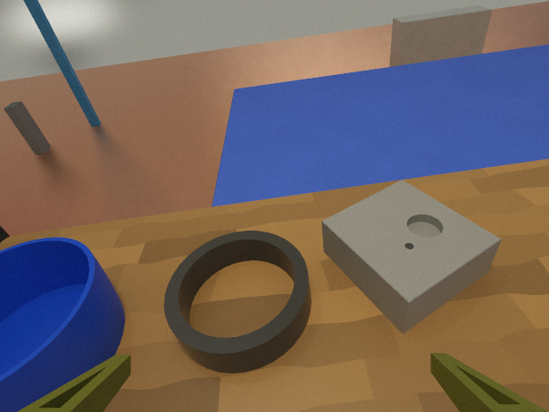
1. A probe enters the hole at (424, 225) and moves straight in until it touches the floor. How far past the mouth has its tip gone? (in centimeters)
0.7
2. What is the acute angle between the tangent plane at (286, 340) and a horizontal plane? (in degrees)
90
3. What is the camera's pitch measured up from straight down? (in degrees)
51
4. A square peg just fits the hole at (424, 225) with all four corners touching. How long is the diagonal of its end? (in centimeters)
2.3
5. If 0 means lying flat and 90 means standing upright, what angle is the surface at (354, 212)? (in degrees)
0
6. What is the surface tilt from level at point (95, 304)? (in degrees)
89
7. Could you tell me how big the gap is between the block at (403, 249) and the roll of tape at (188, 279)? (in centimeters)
2.5
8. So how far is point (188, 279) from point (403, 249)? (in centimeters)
14.5
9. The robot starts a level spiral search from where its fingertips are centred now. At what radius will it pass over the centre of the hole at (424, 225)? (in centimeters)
14.2
